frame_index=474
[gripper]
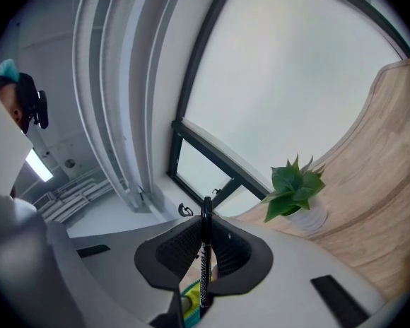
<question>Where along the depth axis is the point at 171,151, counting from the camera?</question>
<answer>Maybe 1.407 m.</answer>
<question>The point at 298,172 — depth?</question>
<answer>Approximately 0.185 m.</answer>
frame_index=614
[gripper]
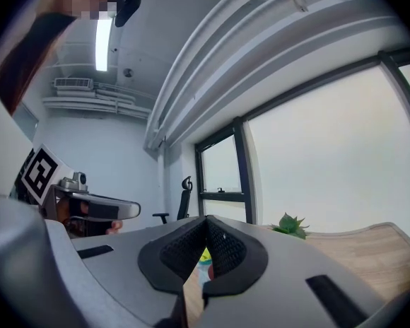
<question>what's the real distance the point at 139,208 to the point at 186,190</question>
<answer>That's roughly 1.229 m.</answer>
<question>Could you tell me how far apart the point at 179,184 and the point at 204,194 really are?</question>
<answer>About 0.440 m, straight-line.</answer>
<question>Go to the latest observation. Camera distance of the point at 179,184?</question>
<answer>Depth: 1.713 m.</answer>
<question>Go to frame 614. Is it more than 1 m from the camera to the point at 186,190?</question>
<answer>yep</answer>
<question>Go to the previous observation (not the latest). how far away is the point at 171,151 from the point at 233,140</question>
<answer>approx 0.869 m</answer>
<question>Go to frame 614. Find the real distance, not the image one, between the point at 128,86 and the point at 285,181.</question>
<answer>It's about 3.310 m.</answer>
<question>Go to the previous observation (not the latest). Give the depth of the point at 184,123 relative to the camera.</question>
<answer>It's roughly 1.092 m from the lens.</answer>
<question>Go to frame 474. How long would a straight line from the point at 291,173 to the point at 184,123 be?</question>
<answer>approx 1.084 m</answer>
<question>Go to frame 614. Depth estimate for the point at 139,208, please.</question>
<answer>It's 0.150 m away.</answer>
